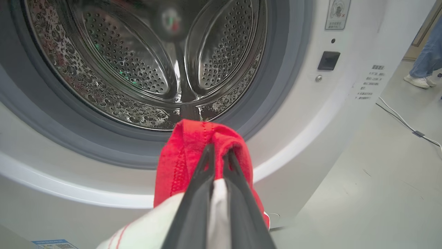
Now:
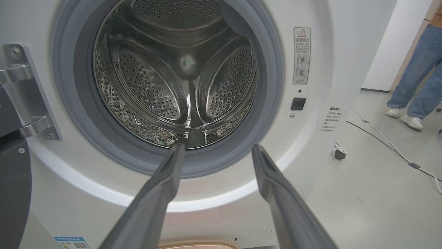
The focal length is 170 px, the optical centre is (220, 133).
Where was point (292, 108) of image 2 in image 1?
[319, 67]
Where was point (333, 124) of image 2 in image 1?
[371, 90]
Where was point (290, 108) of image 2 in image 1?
[317, 67]
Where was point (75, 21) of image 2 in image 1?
out of view
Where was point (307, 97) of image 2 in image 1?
[342, 50]
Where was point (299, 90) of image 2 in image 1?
[333, 40]
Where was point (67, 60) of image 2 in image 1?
out of view
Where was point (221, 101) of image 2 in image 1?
[216, 69]
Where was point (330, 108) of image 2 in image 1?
[373, 67]
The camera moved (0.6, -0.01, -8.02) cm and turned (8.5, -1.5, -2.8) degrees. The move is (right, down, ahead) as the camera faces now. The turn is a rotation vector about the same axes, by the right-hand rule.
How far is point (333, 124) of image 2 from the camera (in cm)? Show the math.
Same point in image 1: (371, 90)
Lens distortion: too large to triangulate
Estimated depth ≈ 29.7 cm
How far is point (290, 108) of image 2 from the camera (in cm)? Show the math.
Same point in image 1: (317, 67)
Lens distortion: small
With the camera's turn undone = (317, 67) rotated by (-8.5, 1.5, 2.8) degrees = (321, 99)
Disparity in x = 321 − 290 = 31 px
Pixels from centre = 321 − 220 = 101 px
Depth = (focal length × move right − pixels from centre × move ahead) ÷ disparity = (170 × 0.6 − 101 × (-8.02)) ÷ 31 = (102 − (-810.02)) ÷ 31 = 912.02 ÷ 31 = 29.4 cm
